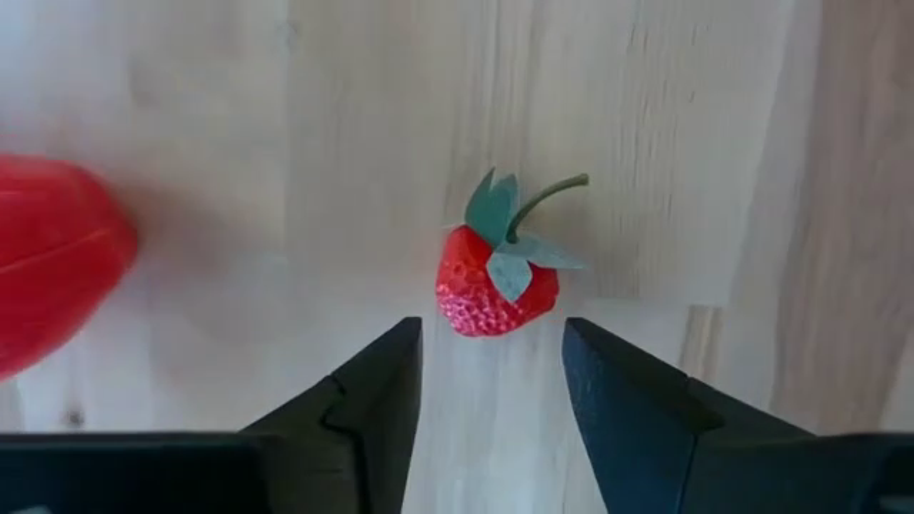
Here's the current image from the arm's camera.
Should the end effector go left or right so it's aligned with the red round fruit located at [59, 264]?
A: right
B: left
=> B
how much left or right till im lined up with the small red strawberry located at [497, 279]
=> Left by 1 mm
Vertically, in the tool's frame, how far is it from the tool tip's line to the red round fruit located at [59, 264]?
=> Up by 14 mm
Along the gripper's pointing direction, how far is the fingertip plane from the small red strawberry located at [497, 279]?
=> 10 mm
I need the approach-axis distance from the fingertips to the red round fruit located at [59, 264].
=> 13 mm
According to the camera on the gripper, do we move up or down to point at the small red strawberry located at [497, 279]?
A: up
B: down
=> A
